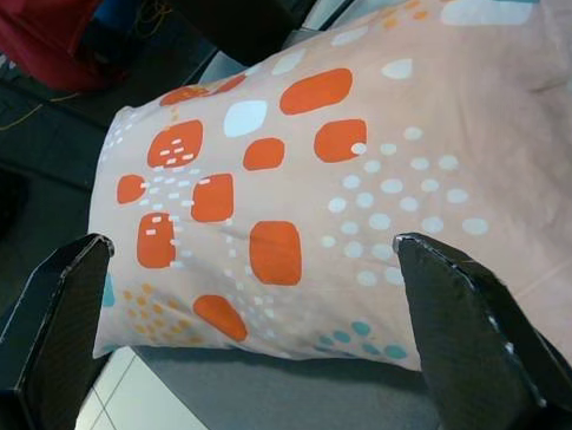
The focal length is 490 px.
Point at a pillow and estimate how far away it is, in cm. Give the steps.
Position in the image: (255, 194)
Opposite edges: (342, 28), (342, 356)
Apparent span = 356 - 28 = 328 px
Physical span ~ 35.7 cm
Distance = focal length * physical span / apparent span = 490 * 35.7 / 328 = 53.3 cm
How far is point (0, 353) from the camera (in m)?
0.072
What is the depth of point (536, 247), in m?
0.352
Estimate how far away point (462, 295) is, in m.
0.084
